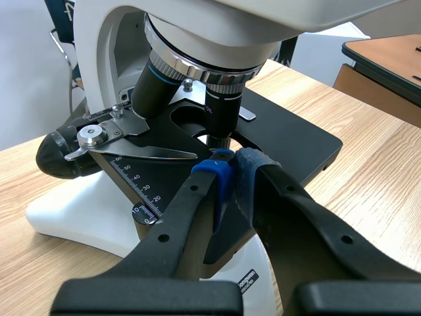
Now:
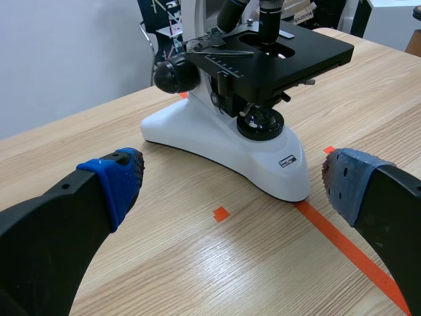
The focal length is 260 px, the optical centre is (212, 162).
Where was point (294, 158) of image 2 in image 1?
[256, 276]
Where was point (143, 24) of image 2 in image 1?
[55, 32]
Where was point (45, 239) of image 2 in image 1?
on the gripper
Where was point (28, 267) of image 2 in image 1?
on the gripper
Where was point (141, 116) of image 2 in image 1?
[35, 182]
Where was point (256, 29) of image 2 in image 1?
[200, 100]
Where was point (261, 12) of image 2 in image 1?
[209, 95]
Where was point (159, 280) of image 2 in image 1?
out of view
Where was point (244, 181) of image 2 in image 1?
hidden
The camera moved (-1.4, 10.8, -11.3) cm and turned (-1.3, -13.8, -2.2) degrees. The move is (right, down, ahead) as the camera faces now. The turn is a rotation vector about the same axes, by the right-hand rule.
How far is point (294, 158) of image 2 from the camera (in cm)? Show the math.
Same point in image 1: (256, 276)
Lens distortion: small
With the camera's turn undone = (256, 276) rotated by (1.3, 13.8, 2.2) degrees = (319, 280)
Shift in y = 280 - 158 = 122 px
Pixels from centre = 280 - 162 = 118 px
Depth = (focal length * move down - pixels from centre * move ahead) / shift = (260 * 10.8 - 118 * (-11.3)) / 122 = (2808 - (-1333.4)) / 122 = 4141.4 / 122 = 33.9 cm
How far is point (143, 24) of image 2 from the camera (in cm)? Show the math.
Same point in image 1: (55, 32)
Lens distortion: small
With the camera's turn undone = (55, 32) rotated by (1.3, 13.8, 2.2) degrees = (134, 34)
Shift in y = 34 - 24 = 10 px
Pixels from centre = 34 - 162 = -128 px
Depth = (focal length * move down - pixels from centre * move ahead) / shift = (260 * 10.8 - (-128) * (-11.3)) / 10 = (2808 - 1446.4) / 10 = 1361.6 / 10 = 136.2 cm
